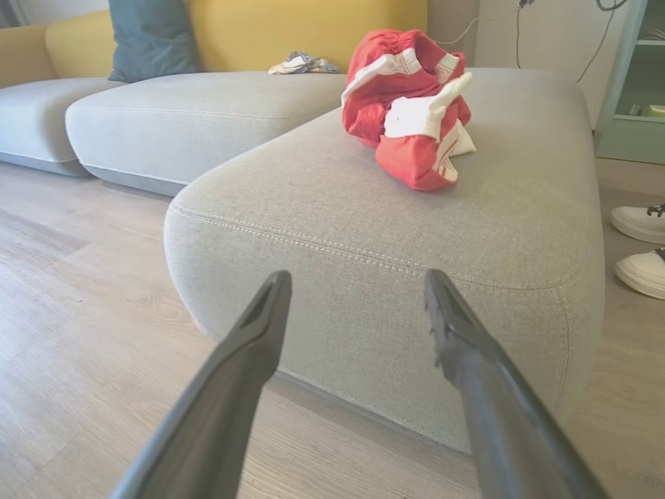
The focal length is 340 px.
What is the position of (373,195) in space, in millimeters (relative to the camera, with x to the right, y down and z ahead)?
(45, -61, 374)

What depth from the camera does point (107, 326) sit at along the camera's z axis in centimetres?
79.7

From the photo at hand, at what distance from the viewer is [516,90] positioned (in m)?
0.716

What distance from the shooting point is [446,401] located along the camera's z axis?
0.340m

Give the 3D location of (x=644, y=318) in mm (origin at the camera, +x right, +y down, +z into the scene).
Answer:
(637, 143, 623)

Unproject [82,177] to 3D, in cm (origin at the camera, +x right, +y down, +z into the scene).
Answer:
(-110.3, -31.9, 157.9)

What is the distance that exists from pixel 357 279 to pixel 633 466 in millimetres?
490

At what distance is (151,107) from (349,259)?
1015mm

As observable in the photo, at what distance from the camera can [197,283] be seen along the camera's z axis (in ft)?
1.600

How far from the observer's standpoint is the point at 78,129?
1.286 meters

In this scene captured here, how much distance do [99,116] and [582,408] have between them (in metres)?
1.538

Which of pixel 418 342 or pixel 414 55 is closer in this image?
pixel 418 342

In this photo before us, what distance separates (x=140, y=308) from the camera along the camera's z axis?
0.832 meters

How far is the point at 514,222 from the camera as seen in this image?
1.030 ft

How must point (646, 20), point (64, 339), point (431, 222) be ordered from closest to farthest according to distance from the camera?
point (431, 222) → point (64, 339) → point (646, 20)

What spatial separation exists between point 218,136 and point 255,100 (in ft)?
0.458

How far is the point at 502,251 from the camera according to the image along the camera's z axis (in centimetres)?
29.4

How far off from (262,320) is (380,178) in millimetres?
333

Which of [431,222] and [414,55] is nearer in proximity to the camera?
[431,222]

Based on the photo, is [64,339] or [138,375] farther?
[64,339]

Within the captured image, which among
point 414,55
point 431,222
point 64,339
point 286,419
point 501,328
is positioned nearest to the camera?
point 501,328

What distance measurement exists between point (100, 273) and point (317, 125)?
75.0 centimetres

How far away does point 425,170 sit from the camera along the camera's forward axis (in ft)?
1.065
